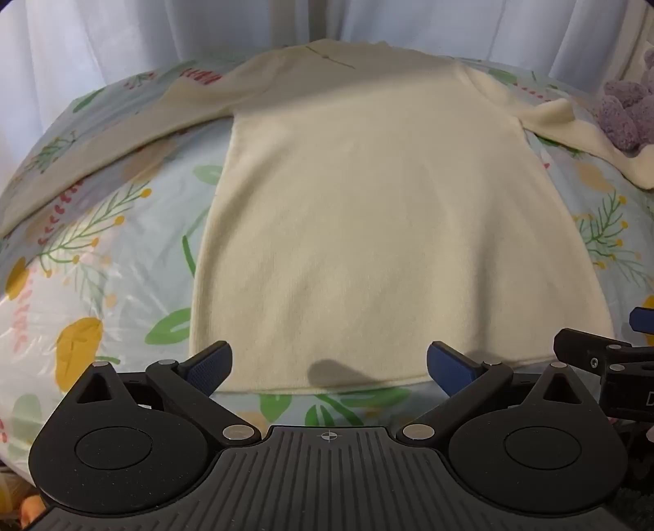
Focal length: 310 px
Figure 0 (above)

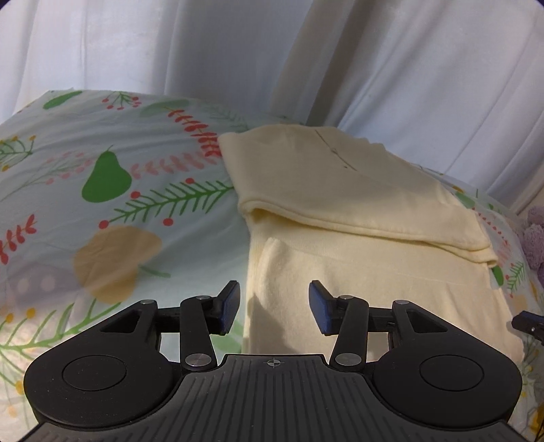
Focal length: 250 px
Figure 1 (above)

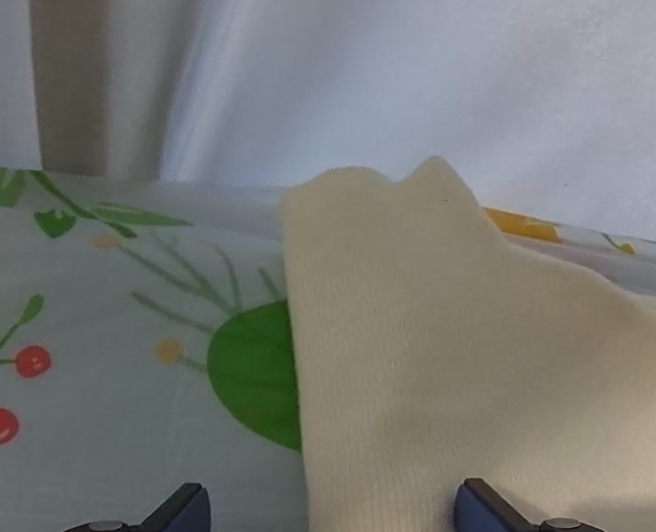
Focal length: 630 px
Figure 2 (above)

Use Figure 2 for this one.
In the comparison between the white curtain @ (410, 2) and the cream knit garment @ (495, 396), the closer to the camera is the cream knit garment.
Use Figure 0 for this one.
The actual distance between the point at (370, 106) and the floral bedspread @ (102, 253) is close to 34.2 cm.
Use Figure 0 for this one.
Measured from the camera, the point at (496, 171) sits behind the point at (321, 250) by 5.1 cm.
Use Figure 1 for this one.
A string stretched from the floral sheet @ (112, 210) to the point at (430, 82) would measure 55.6 cm.
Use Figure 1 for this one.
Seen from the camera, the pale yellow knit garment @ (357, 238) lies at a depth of 26.2 cm.
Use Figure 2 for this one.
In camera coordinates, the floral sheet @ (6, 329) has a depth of 18.5 cm.
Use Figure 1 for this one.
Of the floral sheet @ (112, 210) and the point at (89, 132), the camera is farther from the point at (89, 132).
